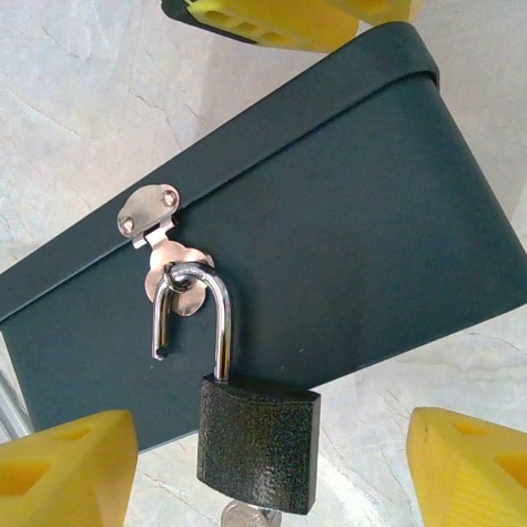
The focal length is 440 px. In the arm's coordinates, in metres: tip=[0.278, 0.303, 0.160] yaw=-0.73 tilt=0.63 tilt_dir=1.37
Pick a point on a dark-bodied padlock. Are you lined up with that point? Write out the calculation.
Dark-bodied padlock: pixel (260, 426)
Going straight down, the gripper lands at: (285, 419)
Offset right in the image ≈ -0.006 m
Offset up in the image ≈ -0.002 m
Image right, in the arm's axes = (cos(yaw), sin(yaw)) = (cos(-0.73), sin(-0.73)) = (0.745, -0.667)
Image up, in the arm's axes = (-sin(yaw), cos(yaw)) = (0.667, 0.745)
Move = offset right × image right + offset up × image up = -0.006 × (0.745, -0.667) + (-0.002) × (0.667, 0.745) = (-0.006, 0.003) m
Target = tip + move = (0.278, 0.303) + (-0.006, 0.003) = (0.272, 0.306) m
Distance to move = √((-0.006)² + 0.003²) = 0.007 m
Lined up (within 0.02 m)? 0.007 < 0.02, so yes
